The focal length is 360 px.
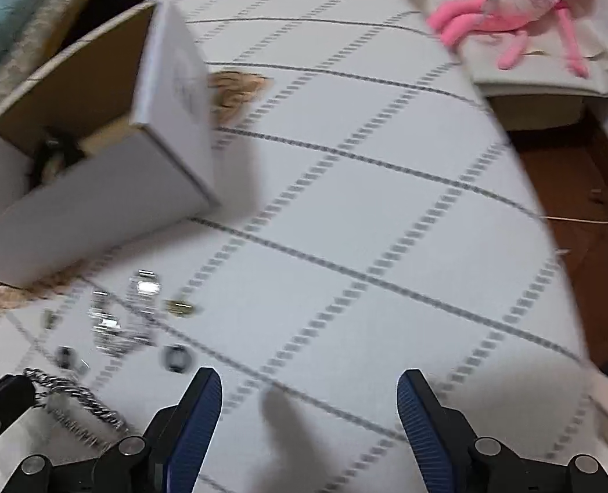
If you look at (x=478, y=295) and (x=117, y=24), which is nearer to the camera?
(x=478, y=295)

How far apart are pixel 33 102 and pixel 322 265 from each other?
23.7 centimetres

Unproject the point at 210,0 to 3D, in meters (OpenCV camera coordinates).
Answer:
(-0.088, -0.238, 0.275)

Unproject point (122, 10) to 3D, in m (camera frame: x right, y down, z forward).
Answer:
(-0.856, -1.159, 1.275)

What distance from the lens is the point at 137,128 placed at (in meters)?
0.117

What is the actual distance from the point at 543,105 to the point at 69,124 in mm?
673

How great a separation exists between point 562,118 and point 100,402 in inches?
30.46

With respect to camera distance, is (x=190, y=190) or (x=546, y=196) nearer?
(x=190, y=190)

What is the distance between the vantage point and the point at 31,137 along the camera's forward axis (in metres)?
0.214

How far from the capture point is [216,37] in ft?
0.797

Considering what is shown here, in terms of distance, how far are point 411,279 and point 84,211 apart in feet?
0.507

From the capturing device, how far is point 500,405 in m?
0.118

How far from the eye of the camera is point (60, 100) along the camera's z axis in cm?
19.9

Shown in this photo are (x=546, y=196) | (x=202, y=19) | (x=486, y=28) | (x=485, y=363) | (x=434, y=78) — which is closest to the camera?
(x=485, y=363)

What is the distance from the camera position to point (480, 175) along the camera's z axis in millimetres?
155

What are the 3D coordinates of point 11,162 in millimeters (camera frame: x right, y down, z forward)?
(-232, -75, 210)

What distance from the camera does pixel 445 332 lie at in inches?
5.30

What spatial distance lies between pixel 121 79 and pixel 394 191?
0.639 ft

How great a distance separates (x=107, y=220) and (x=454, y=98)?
0.194 meters

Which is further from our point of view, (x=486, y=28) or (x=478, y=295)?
(x=486, y=28)

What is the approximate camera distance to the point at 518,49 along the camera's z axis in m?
0.481

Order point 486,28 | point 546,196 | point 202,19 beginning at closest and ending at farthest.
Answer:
1. point 202,19
2. point 486,28
3. point 546,196

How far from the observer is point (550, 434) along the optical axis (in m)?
0.107
